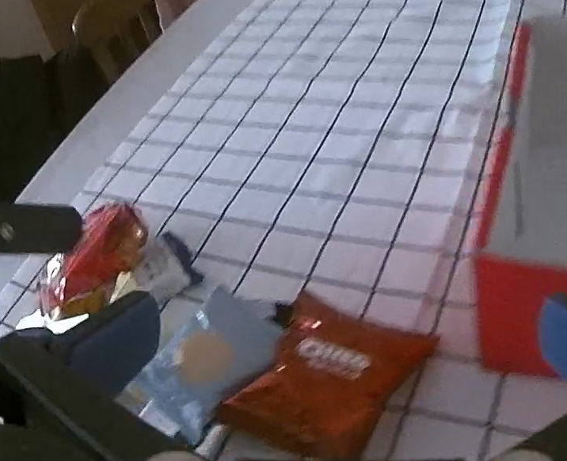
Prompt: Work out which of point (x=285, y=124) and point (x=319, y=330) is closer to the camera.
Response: Point (x=319, y=330) is closer.

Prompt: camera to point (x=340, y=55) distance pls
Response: Maybe 58.3cm.

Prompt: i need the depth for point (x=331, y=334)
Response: I'd estimate 32.4cm.

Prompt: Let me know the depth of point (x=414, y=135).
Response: 46.6cm or so.

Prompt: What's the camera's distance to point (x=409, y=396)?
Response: Point (x=409, y=396) sits about 31.6cm away.

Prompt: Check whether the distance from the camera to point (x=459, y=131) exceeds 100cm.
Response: no

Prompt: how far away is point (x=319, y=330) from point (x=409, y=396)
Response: Around 6.2cm.

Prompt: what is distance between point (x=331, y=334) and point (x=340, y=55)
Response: My estimate is 35.3cm.

